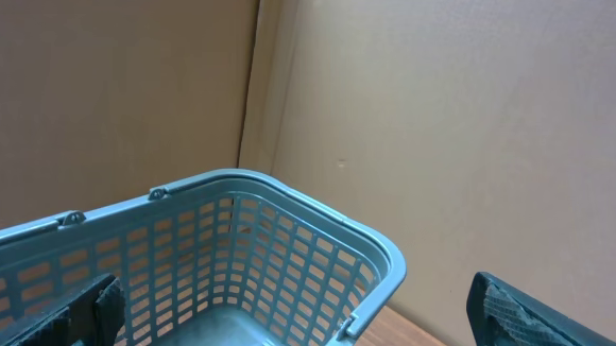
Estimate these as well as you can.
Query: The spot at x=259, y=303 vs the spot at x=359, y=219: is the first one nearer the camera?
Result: Yes.
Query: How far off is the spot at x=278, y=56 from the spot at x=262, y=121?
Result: That's roughly 148 mm.
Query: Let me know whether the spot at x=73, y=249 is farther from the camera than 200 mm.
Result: Yes.
